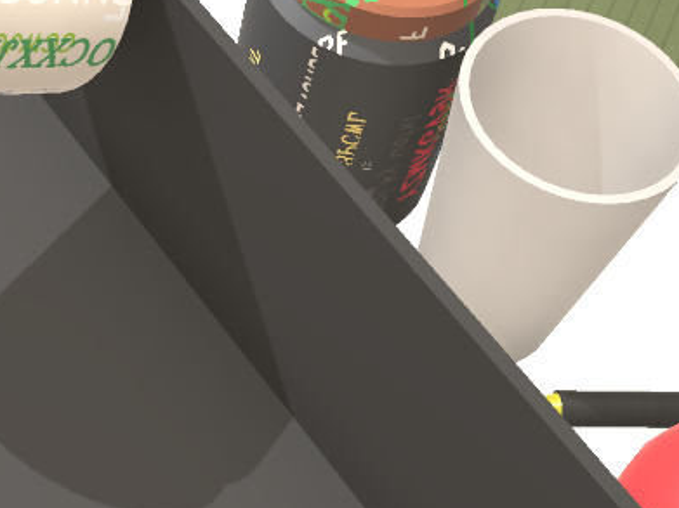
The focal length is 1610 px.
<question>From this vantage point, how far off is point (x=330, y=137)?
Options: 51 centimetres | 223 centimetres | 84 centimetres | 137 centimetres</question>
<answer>51 centimetres</answer>
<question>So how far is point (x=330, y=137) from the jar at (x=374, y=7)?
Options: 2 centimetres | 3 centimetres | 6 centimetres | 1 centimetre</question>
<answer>6 centimetres</answer>
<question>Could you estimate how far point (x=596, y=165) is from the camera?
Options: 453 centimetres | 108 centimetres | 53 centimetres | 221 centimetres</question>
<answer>53 centimetres</answer>
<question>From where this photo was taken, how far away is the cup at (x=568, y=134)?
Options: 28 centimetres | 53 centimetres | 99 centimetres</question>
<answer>53 centimetres</answer>
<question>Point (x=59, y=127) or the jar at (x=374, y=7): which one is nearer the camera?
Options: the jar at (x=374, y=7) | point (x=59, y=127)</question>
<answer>the jar at (x=374, y=7)</answer>
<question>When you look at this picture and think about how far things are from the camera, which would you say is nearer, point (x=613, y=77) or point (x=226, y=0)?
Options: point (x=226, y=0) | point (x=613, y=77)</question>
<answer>point (x=613, y=77)</answer>
